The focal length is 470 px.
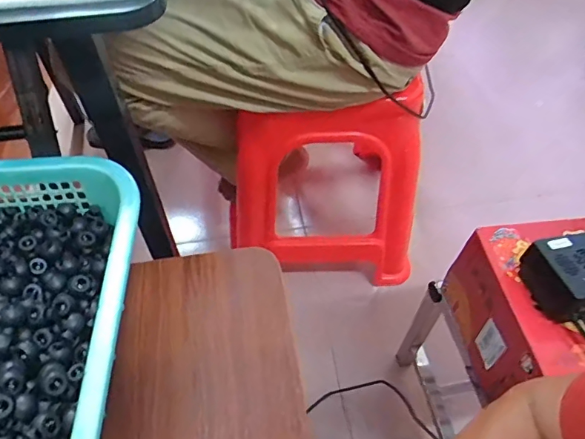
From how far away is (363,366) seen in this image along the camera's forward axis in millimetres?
946

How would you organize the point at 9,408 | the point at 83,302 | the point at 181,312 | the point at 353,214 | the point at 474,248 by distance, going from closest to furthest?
the point at 9,408 < the point at 83,302 < the point at 181,312 < the point at 474,248 < the point at 353,214

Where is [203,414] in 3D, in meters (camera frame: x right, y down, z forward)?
(-0.073, 0.160, 0.383)

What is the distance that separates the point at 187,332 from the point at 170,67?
14.55 inches

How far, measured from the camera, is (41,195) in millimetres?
423

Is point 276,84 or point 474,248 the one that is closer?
point 474,248

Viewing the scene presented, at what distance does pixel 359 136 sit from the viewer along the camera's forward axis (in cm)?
75.8

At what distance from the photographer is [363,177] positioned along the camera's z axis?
124.3 cm

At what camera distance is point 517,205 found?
48.21 inches

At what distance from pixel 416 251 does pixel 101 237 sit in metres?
1.095

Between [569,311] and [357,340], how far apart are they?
20.18 inches

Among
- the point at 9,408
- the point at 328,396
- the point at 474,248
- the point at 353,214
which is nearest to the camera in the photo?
the point at 9,408

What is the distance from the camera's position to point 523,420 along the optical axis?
36.0 cm

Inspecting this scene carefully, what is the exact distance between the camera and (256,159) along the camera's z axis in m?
0.769

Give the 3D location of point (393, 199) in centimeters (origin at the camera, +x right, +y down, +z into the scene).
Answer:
(19.0, -3.9, 89.4)

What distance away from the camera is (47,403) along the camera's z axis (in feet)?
1.005

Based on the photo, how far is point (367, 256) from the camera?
3.148ft

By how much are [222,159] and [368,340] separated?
470mm

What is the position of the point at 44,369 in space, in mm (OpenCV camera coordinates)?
(-173, 105, 321)

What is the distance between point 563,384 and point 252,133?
0.517 meters

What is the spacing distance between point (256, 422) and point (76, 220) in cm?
23.3

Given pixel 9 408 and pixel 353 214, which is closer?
pixel 9 408

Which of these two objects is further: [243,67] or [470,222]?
[470,222]
